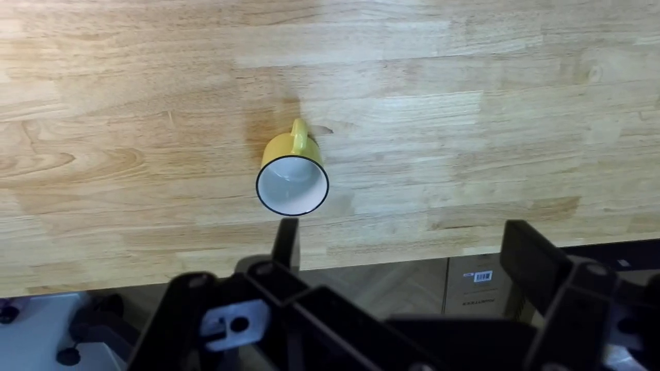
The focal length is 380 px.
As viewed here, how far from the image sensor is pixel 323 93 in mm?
523

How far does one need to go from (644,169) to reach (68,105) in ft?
2.94

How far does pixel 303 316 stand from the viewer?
0.287 ft

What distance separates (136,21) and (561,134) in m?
0.62

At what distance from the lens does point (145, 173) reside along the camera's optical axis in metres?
0.56

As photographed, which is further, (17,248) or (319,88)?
(17,248)

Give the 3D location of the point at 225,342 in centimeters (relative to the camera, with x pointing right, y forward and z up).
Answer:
(-3.2, 11.2, -4.6)

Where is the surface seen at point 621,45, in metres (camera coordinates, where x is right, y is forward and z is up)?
(0.401, 0.525, 0.198)

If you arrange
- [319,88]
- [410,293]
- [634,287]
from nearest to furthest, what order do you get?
[634,287]
[319,88]
[410,293]

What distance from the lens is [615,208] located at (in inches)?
27.18

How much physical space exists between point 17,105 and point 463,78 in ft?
1.95

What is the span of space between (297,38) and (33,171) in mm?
426

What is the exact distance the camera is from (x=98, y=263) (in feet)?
2.12

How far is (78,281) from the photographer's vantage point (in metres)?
0.67

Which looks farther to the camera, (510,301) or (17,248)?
(510,301)

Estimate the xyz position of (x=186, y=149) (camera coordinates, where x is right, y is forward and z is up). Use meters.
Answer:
(-0.211, 0.548, 0.055)

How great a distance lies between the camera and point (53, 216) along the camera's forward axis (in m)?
0.59

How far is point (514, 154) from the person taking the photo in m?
0.61

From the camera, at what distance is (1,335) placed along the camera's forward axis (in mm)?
1285

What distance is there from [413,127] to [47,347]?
56.30 inches

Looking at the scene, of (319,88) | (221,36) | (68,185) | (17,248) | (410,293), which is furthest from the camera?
(410,293)

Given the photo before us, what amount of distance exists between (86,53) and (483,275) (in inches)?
64.76
